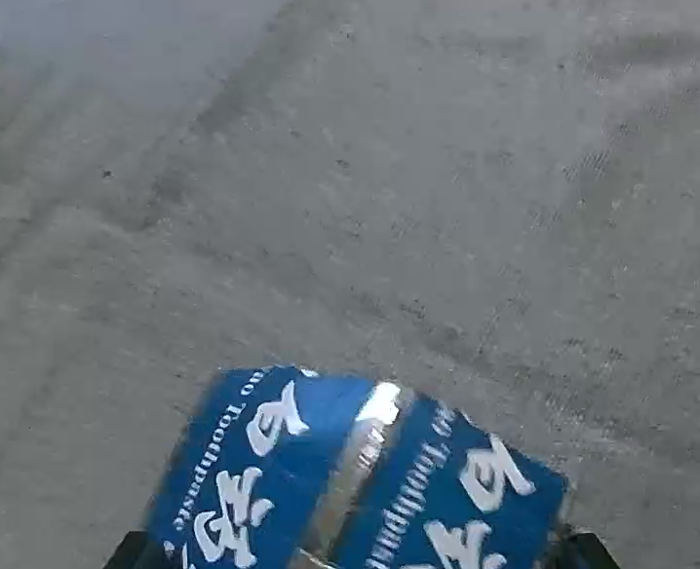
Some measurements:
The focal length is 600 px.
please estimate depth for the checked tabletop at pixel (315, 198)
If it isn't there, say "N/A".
N/A
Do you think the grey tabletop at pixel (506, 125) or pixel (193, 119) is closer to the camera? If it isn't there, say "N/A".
the grey tabletop at pixel (506, 125)
